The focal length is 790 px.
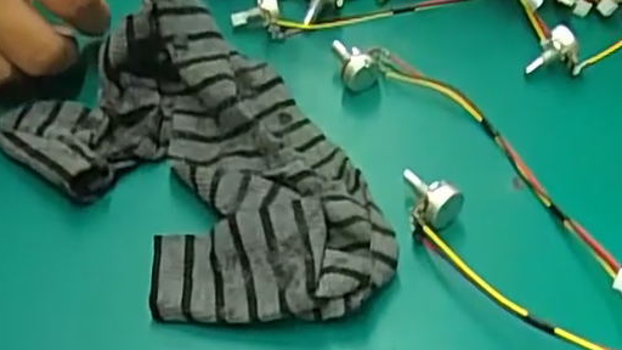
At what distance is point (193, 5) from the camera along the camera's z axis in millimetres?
324

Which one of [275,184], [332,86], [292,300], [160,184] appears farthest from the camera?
[332,86]

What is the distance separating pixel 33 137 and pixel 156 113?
1.91 inches

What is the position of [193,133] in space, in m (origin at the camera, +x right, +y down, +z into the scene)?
(-0.047, -0.017, 0.325)

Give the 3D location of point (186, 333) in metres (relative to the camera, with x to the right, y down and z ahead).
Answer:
(-0.042, 0.054, 0.272)

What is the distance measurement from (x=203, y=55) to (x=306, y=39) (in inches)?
2.60

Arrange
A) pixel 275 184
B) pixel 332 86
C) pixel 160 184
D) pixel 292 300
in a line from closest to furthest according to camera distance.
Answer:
pixel 292 300 < pixel 275 184 < pixel 160 184 < pixel 332 86

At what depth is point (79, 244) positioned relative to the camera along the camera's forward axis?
30.5cm

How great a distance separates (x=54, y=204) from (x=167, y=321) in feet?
0.259

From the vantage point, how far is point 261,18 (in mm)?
372

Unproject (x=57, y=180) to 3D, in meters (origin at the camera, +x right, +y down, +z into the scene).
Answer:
(-0.096, 0.002, 0.306)

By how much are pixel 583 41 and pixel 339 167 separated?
15.4 cm

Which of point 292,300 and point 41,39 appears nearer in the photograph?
point 292,300

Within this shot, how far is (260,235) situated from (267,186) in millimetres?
23

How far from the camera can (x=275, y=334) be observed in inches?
10.62

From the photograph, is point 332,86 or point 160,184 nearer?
point 160,184

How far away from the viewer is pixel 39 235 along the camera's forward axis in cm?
31.7

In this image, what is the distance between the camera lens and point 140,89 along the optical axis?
0.324m

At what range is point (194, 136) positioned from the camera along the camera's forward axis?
0.324 metres

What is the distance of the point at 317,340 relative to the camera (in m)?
0.269

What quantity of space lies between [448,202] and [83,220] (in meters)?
0.140

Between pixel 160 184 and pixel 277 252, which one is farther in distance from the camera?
pixel 160 184

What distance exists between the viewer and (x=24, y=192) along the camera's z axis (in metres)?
0.325
